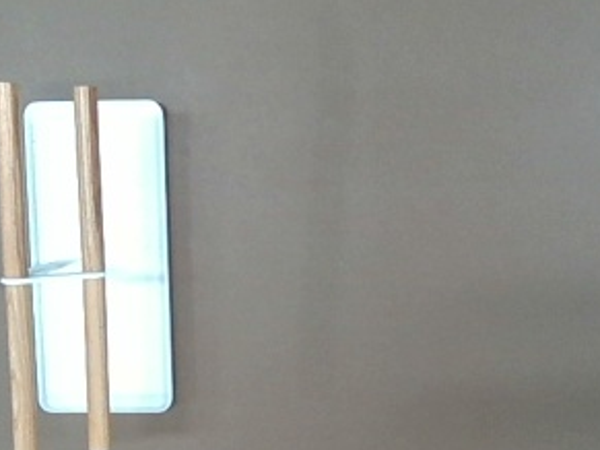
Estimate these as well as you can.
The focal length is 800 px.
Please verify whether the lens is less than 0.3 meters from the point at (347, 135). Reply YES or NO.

NO

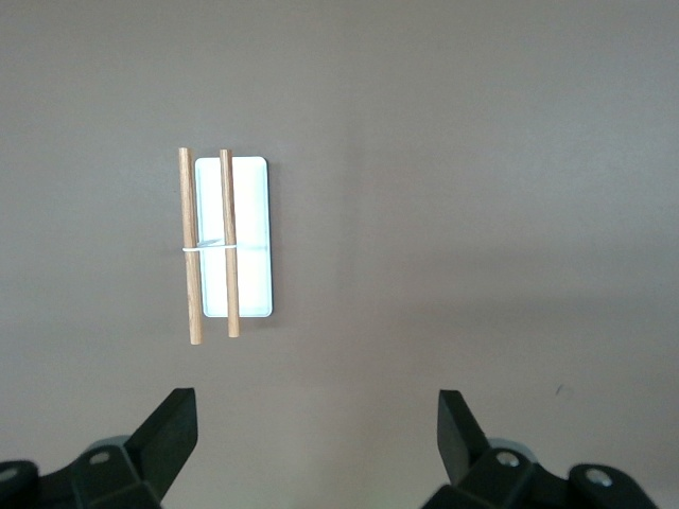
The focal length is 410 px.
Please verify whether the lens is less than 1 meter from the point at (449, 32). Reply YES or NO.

YES

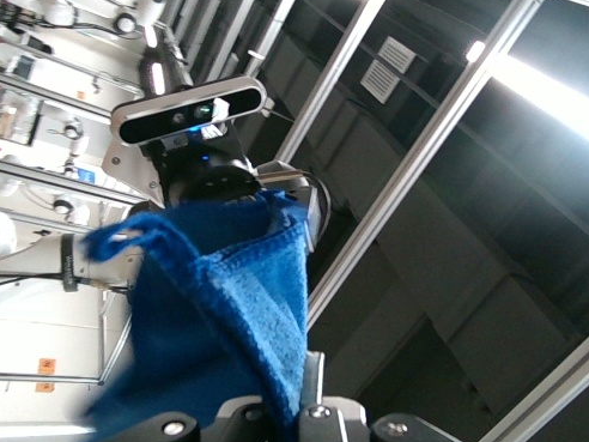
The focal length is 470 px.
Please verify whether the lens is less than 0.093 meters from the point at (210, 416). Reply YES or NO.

NO

